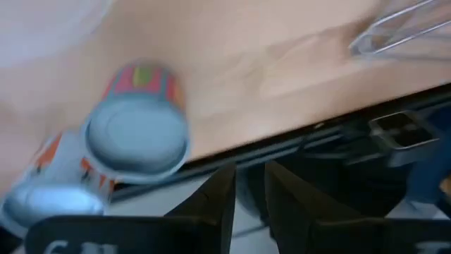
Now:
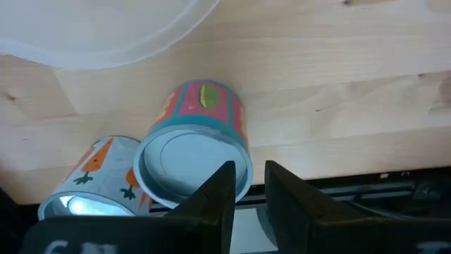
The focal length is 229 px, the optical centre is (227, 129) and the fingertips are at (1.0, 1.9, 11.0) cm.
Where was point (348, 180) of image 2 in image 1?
[289, 134]
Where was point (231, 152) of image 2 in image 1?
[170, 118]
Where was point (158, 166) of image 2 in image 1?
[105, 142]
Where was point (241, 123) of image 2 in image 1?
[175, 92]
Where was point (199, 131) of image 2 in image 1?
[136, 104]
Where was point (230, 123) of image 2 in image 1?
[162, 92]
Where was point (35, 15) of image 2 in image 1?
out of view
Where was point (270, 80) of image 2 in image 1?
[197, 54]
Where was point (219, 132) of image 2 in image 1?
[153, 102]
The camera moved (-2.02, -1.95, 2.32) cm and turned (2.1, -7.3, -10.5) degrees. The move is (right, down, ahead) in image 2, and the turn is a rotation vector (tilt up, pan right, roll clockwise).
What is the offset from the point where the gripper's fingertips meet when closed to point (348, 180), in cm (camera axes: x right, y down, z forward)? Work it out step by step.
Match in image 1: (289, 134)
Lens distortion: small
Without the rotation = (289, 134) rotated by (-2.1, 7.3, 10.5) degrees = (319, 157)
Disparity in x = 319 - 348 = -29 px
Pixels from centre = 319 - 227 = 92 px
Depth = (focal length * move right - pixels from centre * move ahead) / disparity = (229 * (-2.02) - 92 * 2.32) / (-29) = (-462.58 - 213.44) / (-29) = -676.02 / (-29) = 23.3 cm
Right of the camera = (x - centre x) * depth / focal length = (348 - 227) * 23.3 / 229 = 12.3 cm
Down from the camera = (y - centre y) * depth / focal length = (180 - 129) * 23.3 / 229 = 5.2 cm
Offset = (right, down, depth) - fingertips = (12.3, 5.2, 23.3) - (1.0, 1.9, 11.0) = (11.3, 3.3, 12.3) cm
Is that point where the fingertips would close? no
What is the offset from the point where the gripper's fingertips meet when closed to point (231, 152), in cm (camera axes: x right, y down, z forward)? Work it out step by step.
Match in image 1: (170, 118)
Lens distortion: small
Without the rotation = (170, 118) rotated by (-2.1, 7.3, 10.5) degrees = (202, 119)
Disparity in y = 119 - 152 = -33 px
Pixels from centre = 119 - 129 = -10 px
Depth = (focal length * move down - pixels from centre * move ahead) / disparity = (229 * (-1.95) - (-10) * 2.32) / (-33) = (-446.55 - (-23.2)) / (-33) = -423.35 / (-33) = 12.8 cm
Right of the camera = (x - centre x) * depth / focal length = (231 - 227) * 12.8 / 229 = 0.2 cm
Down from the camera = (y - centre y) * depth / focal length = (152 - 129) * 12.8 / 229 = 1.3 cm
Offset = (right, down, depth) - fingertips = (0.2, 1.3, 12.8) - (1.0, 1.9, 11.0) = (-0.8, -0.6, 1.8) cm
Is that point where the fingertips would close? no
